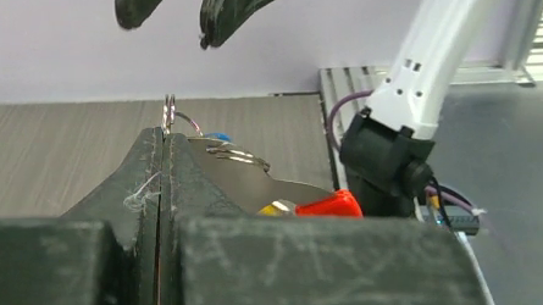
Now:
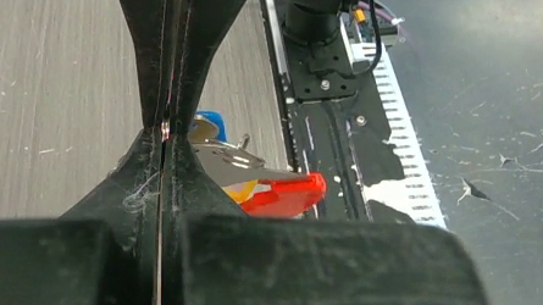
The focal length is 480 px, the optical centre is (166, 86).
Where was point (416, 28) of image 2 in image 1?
[502, 222]
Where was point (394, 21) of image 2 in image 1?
[475, 211]
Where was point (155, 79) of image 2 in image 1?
moved
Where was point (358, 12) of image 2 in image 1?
[434, 199]
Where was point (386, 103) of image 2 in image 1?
hidden
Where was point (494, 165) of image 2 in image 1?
out of view
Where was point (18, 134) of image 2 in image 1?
hidden
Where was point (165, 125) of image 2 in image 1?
moved
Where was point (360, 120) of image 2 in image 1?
out of view
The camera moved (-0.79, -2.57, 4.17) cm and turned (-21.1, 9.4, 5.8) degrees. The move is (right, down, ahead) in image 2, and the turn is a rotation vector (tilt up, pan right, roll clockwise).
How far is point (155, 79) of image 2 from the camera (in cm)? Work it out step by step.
In image 1: it moved, so can't triangulate
Depth by eye ≈ 13.0 cm
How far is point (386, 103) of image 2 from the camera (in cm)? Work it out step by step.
In image 1: hidden, so can't triangulate
Depth by eye ≈ 52.5 cm
